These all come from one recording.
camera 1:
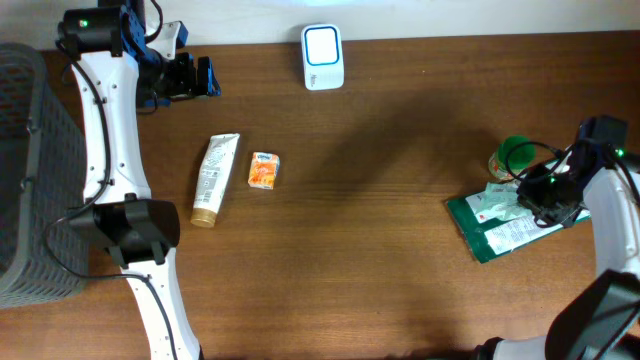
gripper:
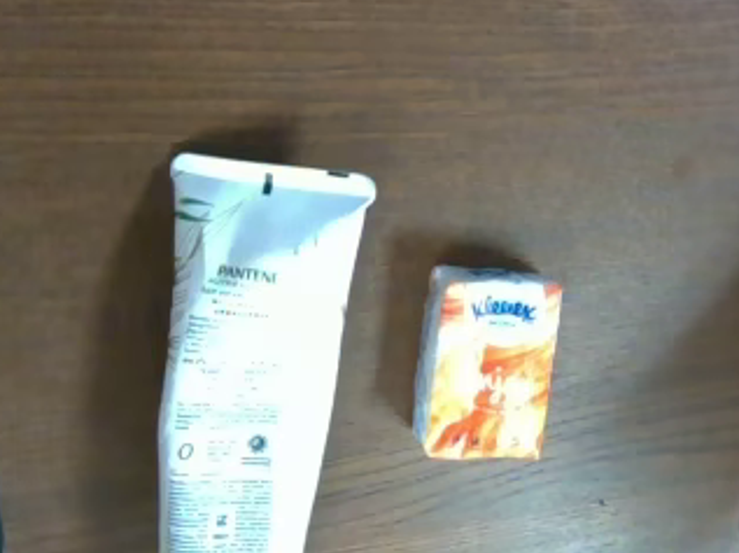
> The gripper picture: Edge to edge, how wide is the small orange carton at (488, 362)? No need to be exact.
54 mm
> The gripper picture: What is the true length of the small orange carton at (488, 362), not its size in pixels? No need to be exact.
77 mm
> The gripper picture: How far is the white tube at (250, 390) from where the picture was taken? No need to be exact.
272 mm
